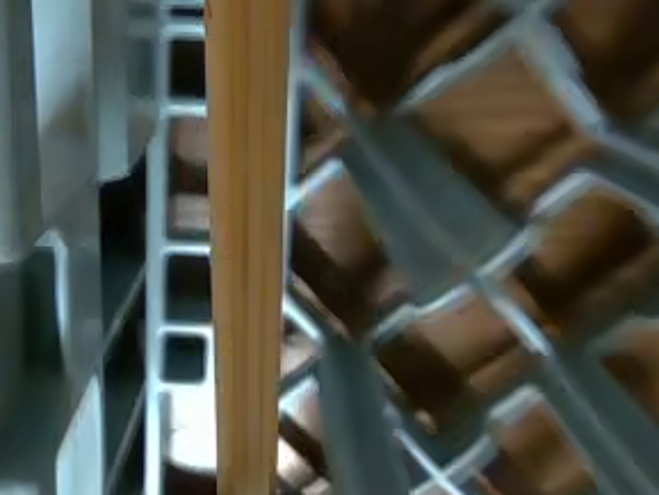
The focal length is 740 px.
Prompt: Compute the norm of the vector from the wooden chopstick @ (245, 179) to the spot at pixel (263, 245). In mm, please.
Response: 7 millimetres.

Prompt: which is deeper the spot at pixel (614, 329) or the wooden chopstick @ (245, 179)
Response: The spot at pixel (614, 329).

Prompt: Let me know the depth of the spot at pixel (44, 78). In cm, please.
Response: 8.4 centimetres.

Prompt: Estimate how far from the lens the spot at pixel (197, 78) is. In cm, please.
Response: 15.5 centimetres.

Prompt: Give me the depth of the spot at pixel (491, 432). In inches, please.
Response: 7.2 inches.

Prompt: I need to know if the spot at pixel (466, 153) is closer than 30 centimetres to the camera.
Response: Yes.

